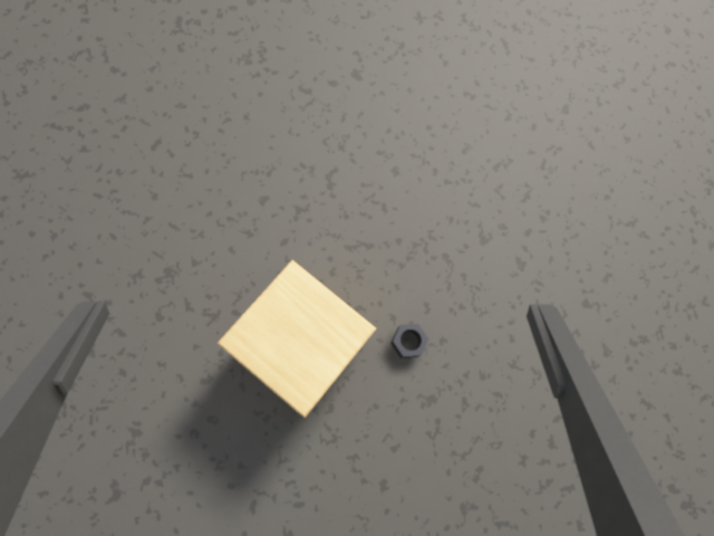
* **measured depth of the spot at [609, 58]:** 33.5 cm
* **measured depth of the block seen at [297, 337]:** 22.1 cm
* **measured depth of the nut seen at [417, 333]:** 26.8 cm
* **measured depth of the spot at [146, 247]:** 27.3 cm
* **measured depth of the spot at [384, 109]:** 30.9 cm
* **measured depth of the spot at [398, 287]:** 28.0 cm
